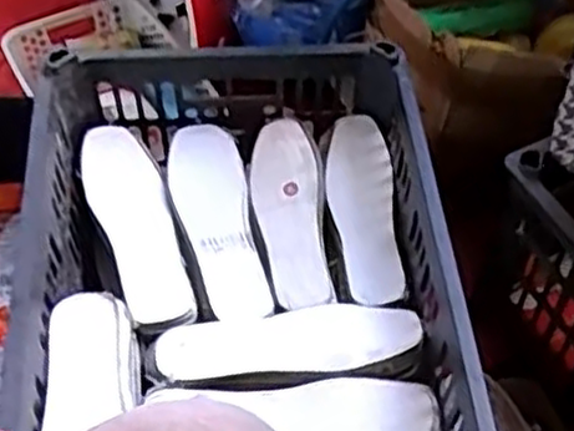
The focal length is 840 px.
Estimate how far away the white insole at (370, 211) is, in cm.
81.8
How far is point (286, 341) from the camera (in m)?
0.717
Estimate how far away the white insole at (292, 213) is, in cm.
81.2
